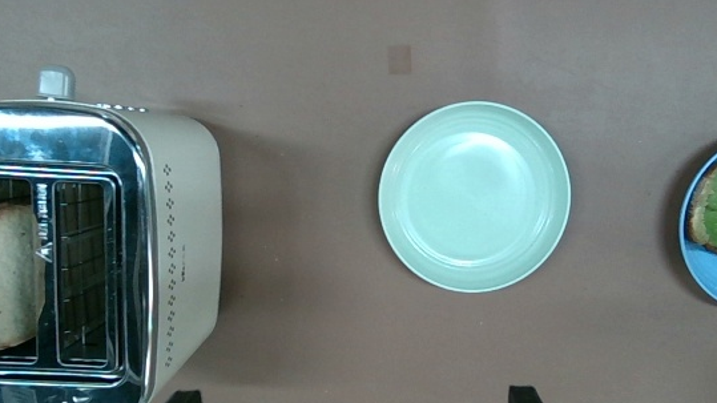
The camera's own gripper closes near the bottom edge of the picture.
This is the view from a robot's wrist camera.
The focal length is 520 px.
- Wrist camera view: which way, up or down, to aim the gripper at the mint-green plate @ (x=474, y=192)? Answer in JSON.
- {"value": "up"}
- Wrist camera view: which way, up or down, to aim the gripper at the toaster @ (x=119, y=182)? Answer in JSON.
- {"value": "up"}
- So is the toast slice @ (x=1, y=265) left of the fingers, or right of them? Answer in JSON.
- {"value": "left"}
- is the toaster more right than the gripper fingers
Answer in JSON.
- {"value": false}
